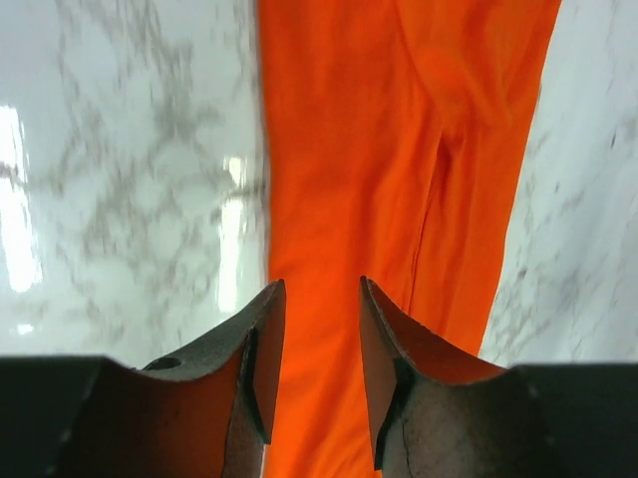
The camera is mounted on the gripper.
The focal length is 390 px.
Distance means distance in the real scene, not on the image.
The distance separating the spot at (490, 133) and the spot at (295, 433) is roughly 261 mm.
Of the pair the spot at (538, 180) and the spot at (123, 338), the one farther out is the spot at (538, 180).
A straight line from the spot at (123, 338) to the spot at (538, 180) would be 336 mm long.
